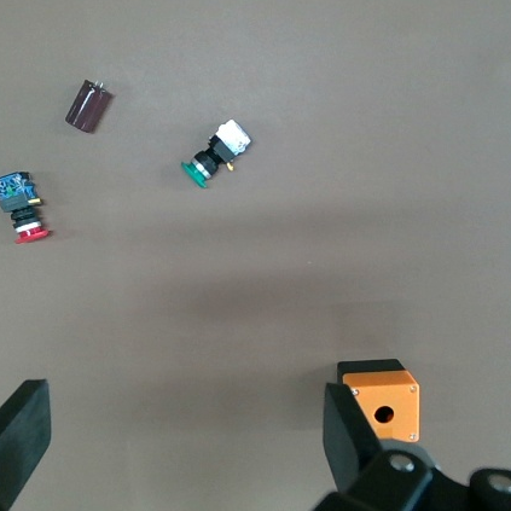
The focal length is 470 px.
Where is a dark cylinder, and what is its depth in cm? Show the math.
Pixel: (88, 108)
Endpoints: (78, 128), (101, 84)
Apparent size = √((101 - 78)² + (128 - 84)²) = 50 px
Actual size ≈ 5.4 cm
Depth = focal length · actual size / apparent size = 470 · 5.4 / 50 = 50.8 cm
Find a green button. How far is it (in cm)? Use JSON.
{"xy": [215, 157], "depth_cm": 51.9}
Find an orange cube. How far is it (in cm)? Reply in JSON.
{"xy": [382, 402], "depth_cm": 52.0}
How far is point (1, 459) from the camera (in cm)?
11.8
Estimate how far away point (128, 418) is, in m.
0.596
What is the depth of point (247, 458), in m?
0.600
